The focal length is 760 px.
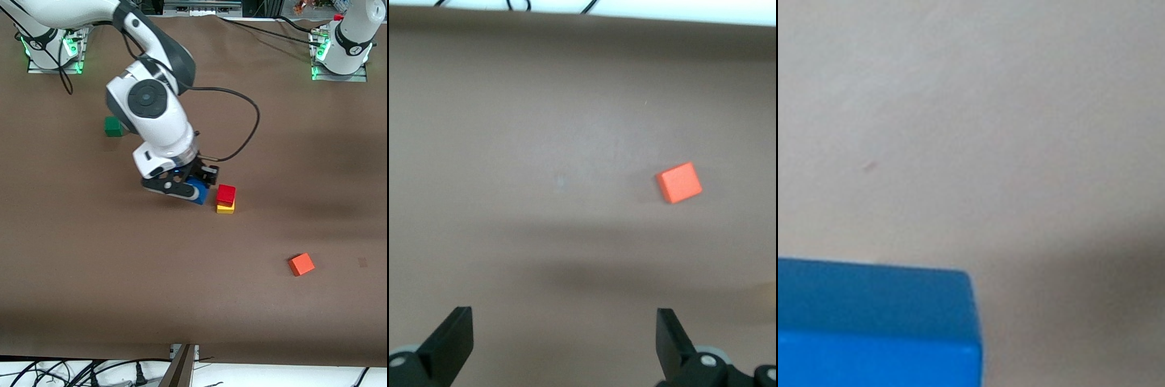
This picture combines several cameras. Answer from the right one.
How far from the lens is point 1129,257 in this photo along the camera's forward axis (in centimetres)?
34.5

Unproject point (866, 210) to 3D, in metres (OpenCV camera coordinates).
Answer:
(-0.051, 0.009, 0.360)

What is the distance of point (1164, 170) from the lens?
1.113 ft

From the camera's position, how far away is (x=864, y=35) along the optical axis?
351 millimetres

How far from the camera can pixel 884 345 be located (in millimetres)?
133

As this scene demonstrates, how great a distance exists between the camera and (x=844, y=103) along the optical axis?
356 millimetres

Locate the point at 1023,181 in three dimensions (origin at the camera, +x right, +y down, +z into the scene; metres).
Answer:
(0.023, -0.005, 0.348)

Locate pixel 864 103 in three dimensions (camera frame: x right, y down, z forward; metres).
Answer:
(-0.051, -0.042, 0.354)

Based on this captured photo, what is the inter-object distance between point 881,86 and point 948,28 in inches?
1.59

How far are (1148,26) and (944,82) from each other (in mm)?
91

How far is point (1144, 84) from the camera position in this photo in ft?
1.104

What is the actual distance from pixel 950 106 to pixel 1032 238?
0.071 metres

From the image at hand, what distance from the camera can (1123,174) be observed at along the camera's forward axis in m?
0.342

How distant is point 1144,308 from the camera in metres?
0.346

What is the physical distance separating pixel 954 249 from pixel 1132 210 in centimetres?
8.3

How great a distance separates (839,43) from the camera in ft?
1.159
